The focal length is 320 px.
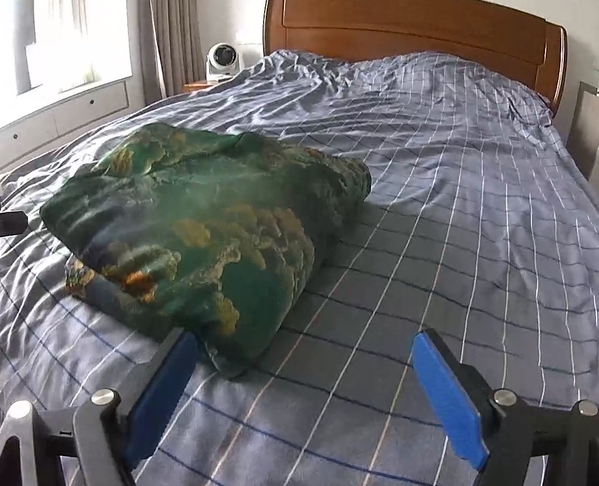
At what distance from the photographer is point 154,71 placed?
199.3 centimetres

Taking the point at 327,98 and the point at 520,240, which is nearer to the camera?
the point at 520,240

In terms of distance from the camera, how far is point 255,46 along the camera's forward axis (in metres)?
2.020

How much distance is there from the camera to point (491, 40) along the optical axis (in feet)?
4.076

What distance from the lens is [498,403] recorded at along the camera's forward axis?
0.066 metres

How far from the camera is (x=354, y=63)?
1.528 m

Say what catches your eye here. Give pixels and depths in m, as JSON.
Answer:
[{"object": "headboard", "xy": [414, 21], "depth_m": 1.380}]

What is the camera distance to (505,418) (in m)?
0.060

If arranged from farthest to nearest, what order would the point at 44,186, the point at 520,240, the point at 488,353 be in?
the point at 44,186, the point at 520,240, the point at 488,353

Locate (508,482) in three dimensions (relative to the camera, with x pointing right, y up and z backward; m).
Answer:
(0.042, -0.049, -0.041)

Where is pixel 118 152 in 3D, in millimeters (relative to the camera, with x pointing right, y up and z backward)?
(-225, 112, -343)

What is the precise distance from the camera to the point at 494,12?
1.152 meters

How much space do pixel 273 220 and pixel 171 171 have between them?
0.131 meters

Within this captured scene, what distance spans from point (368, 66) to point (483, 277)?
144.9 cm

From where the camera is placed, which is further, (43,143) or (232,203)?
(43,143)

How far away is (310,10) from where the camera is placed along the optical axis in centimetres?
159.1

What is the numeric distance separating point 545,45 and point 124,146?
6.393 ft

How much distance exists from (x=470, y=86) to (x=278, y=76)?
2.951 feet
